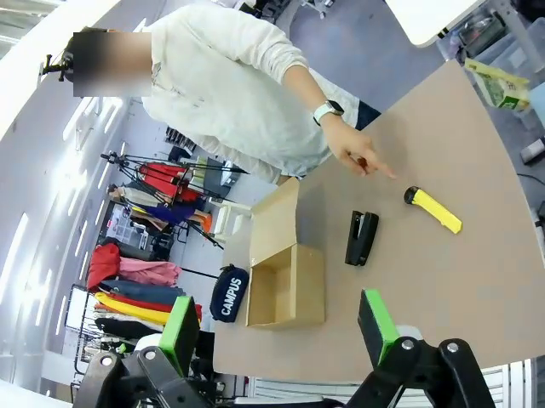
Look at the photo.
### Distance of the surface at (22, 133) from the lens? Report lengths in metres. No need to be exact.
2.3

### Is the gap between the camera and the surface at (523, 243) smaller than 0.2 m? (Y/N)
N.

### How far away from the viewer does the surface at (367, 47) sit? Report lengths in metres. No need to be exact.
2.3

